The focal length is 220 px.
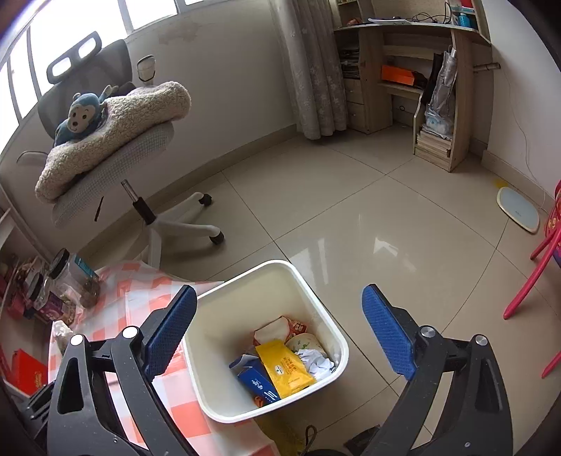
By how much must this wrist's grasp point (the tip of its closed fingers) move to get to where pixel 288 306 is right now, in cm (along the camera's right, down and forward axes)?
(1.5, 12.8, 31.5)

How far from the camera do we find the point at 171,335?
7.8cm

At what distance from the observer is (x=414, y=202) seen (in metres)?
0.73

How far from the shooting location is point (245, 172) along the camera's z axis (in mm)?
1211

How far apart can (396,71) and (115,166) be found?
1.42m

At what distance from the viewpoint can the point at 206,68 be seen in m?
0.92

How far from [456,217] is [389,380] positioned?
0.63 metres

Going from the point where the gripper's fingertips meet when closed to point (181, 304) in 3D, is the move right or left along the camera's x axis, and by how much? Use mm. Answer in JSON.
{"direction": "left", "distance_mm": 49}

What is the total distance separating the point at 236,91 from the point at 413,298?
4.363 ft

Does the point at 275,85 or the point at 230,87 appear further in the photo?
the point at 275,85

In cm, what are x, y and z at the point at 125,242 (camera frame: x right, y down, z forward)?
(-94.3, 7.8, 106.6)

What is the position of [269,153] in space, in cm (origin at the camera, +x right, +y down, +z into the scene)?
(-7.0, -47.5, 129.9)

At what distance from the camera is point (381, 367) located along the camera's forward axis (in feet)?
1.33

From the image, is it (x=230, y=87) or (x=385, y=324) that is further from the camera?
(x=230, y=87)

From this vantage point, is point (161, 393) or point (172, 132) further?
point (172, 132)

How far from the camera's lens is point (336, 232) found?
739mm

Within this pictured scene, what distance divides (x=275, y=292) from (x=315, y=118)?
1.06 m

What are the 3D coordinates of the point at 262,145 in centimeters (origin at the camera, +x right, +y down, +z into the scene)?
(-12.2, -55.2, 134.2)

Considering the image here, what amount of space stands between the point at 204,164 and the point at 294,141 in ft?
1.97

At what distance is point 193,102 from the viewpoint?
101.0 centimetres

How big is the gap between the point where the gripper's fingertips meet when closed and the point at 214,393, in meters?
0.28

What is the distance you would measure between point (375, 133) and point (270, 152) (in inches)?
27.57

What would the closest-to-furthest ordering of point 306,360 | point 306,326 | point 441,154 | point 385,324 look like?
point 385,324 → point 306,360 → point 306,326 → point 441,154

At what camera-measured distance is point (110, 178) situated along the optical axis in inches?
16.35

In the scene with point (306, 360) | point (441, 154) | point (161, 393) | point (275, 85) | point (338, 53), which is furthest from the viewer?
point (275, 85)

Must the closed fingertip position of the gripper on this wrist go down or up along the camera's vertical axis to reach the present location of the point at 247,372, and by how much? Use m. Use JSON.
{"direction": "down", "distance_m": 0.239}

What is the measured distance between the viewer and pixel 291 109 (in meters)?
1.29
